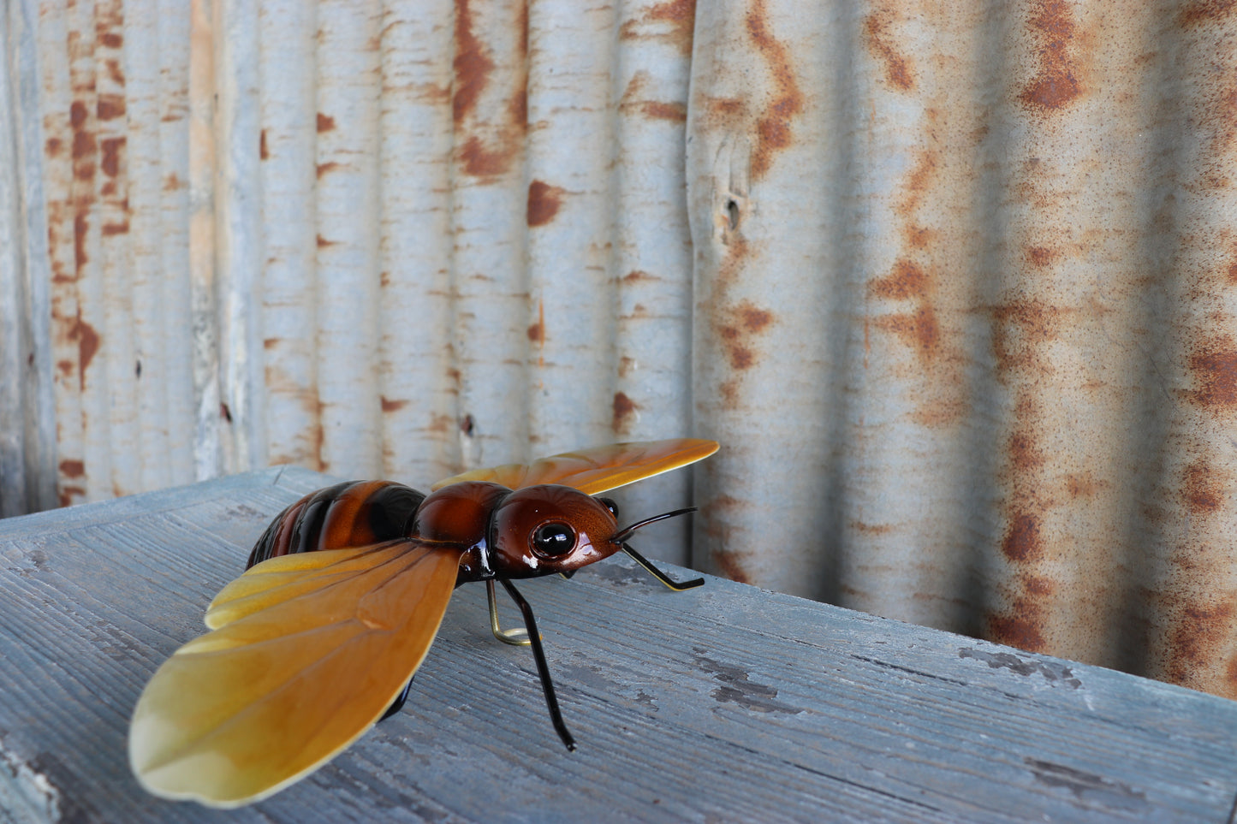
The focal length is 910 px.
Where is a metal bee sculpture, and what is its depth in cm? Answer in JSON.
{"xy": [371, 612], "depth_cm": 35.1}
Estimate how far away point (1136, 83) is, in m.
0.523
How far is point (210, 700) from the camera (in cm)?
29.9
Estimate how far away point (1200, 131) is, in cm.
48.8
